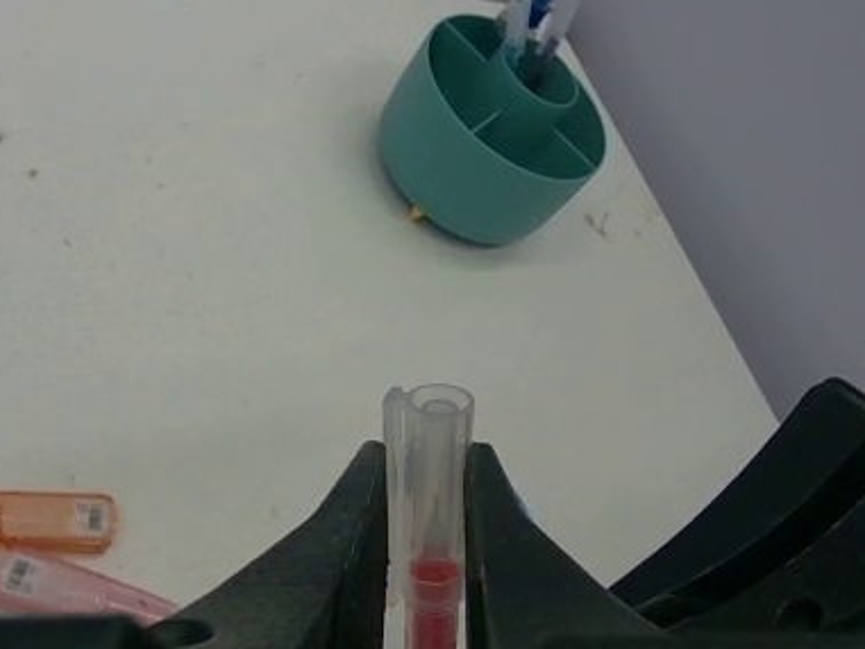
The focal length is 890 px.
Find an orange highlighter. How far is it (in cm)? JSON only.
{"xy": [76, 523], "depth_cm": 39.8}
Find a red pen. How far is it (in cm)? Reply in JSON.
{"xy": [427, 420], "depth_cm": 14.0}
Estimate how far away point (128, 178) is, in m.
0.52
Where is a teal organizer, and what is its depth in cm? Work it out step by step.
Position in the image: (489, 141)
Opposite edges: (402, 78), (572, 191)
Size in pixels = sqrt((572 - 402)**2 + (191 - 78)**2) = 204 px
Physical size ~ 13.6 cm
Distance = focal length * physical size / size in pixels = 890 * 13.6 / 204 = 59.3 cm
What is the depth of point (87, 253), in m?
0.48
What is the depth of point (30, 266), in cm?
46.2
